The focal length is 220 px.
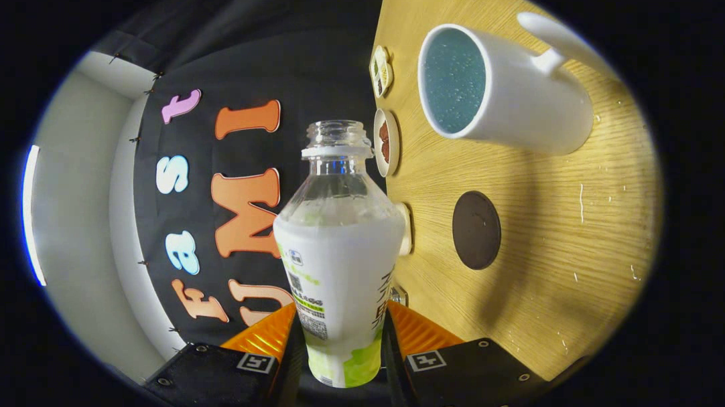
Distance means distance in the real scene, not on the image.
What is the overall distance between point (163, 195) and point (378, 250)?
111.6 cm

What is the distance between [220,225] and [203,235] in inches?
4.50

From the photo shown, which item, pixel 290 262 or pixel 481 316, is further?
pixel 481 316

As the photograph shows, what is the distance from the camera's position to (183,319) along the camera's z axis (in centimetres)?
74.1

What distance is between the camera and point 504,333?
7.04 inches

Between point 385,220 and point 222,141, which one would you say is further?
point 222,141

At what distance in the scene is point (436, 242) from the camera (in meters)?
0.395

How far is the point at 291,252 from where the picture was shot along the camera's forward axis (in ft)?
0.268

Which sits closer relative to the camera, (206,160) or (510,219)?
(510,219)

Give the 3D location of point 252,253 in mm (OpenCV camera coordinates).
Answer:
(-406, 212, 723)

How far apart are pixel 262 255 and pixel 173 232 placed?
1.599ft

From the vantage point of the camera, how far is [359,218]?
82 millimetres

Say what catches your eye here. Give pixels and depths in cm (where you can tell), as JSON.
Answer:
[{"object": "white mug", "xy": [504, 93]}, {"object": "dark round coaster", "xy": [476, 230], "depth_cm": 26.9}, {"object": "wooden counter", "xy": [551, 240]}, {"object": "juice bottle", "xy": [337, 254], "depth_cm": 7.7}]

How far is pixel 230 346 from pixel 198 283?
99.6 cm

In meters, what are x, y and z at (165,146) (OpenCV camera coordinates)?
(-0.951, -0.337, 0.710)

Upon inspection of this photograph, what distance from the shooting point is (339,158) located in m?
0.091

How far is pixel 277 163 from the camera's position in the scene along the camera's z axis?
72.6 cm

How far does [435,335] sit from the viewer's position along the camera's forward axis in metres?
0.088
